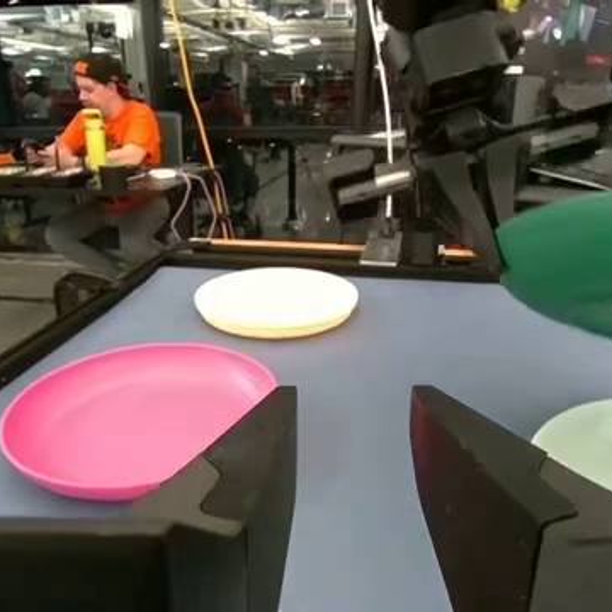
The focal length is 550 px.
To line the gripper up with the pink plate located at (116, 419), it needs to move 15.2 centimeters left.
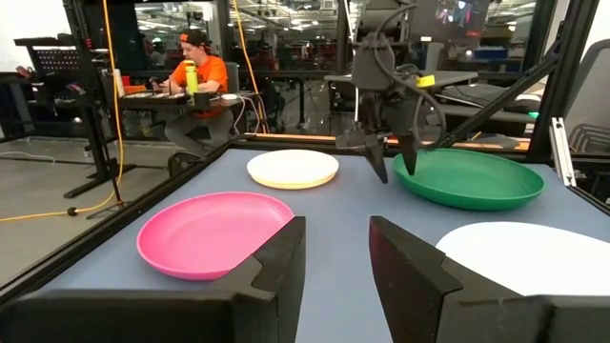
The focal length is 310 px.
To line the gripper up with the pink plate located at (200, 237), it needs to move 15.4 centimeters left.
